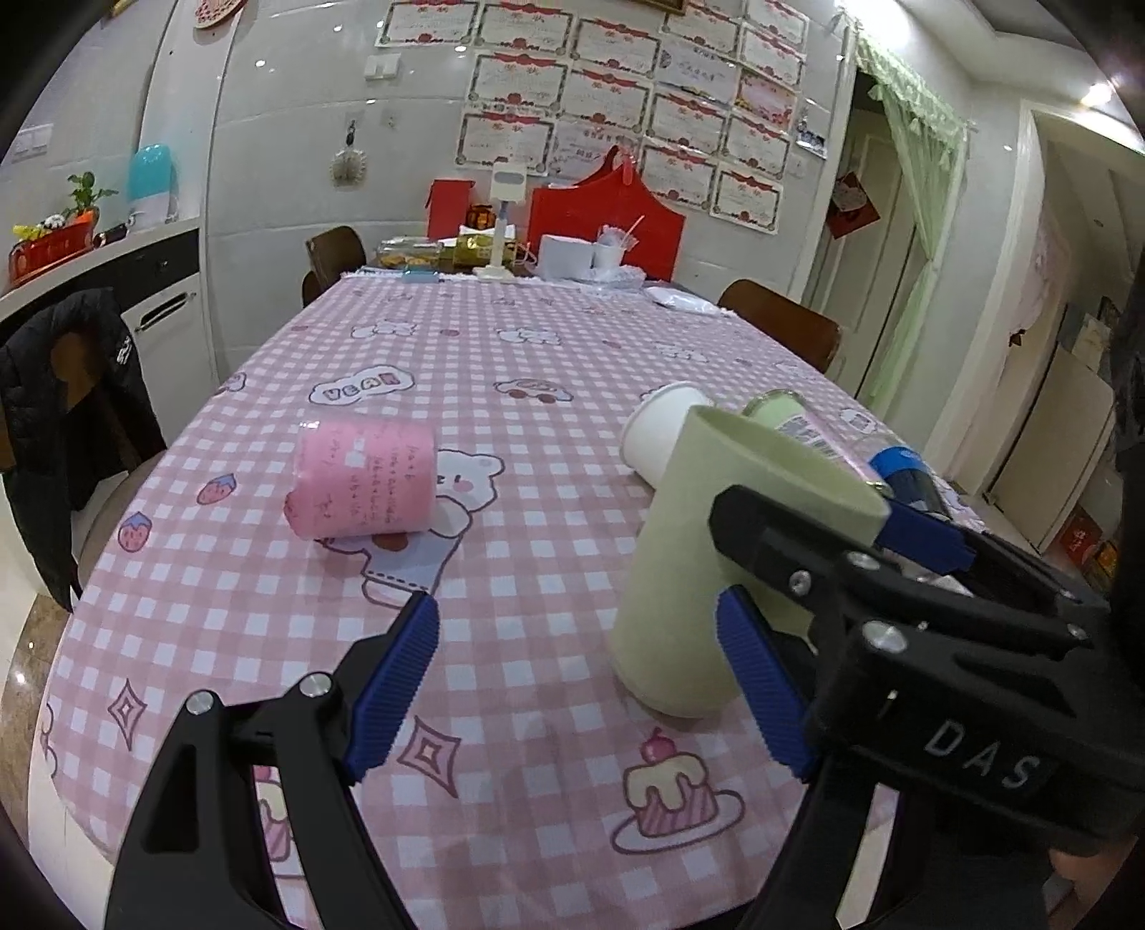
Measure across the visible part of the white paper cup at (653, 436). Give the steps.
Physical span: about 6.6 cm
Edges: (632, 468), (691, 382)
Span in the image = sqrt((691 - 632)^2 + (468 - 382)^2) = 104 px
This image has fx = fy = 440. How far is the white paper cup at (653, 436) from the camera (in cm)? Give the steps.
Depth = focal length * physical span / span in the image = 440 * 6.6 / 104 = 27.9 cm
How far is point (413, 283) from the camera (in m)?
0.658
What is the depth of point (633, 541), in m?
0.249
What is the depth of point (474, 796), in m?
0.122
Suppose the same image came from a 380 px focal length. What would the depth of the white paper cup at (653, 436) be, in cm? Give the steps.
Depth = focal length * physical span / span in the image = 380 * 6.6 / 104 = 24.1 cm
